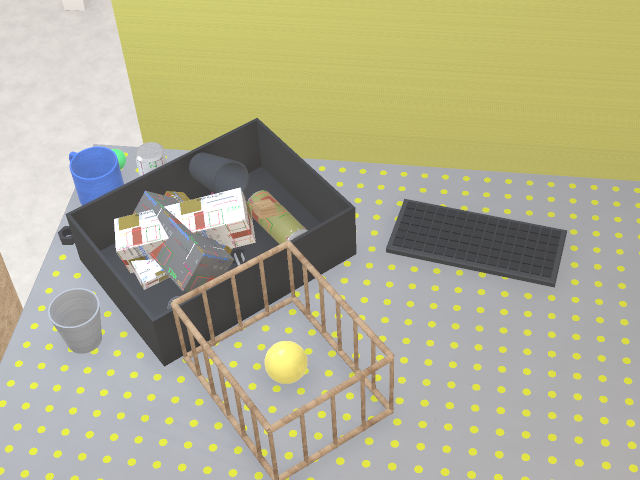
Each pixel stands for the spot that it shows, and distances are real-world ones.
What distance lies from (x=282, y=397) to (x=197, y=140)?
929mm

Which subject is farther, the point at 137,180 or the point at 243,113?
the point at 243,113

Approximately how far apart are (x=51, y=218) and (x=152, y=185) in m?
1.427

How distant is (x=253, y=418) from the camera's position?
1.505m

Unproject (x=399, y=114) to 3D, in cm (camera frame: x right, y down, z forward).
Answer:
(17.4, -27.4, 228.7)

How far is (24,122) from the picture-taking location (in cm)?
352.4

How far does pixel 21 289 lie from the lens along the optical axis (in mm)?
3022

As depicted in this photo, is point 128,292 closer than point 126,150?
Yes

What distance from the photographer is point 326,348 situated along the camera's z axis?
1.735 metres

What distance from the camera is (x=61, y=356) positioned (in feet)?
5.734

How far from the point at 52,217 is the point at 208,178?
1.519 meters

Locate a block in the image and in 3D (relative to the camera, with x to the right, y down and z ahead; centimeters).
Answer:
[264,208], at (-9.8, -5.6, 184.5)

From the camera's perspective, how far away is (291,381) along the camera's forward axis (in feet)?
5.449

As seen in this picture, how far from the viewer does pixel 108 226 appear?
1.878 meters

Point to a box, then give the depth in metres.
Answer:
[196, 215], 1.751 metres

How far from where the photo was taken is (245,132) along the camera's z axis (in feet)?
6.399

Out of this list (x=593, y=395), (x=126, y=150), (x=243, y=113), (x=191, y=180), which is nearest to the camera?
(x=593, y=395)

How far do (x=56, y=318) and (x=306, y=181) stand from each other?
501 mm

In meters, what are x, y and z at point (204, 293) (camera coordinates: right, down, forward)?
(-0.182, 0.084, 1.648)
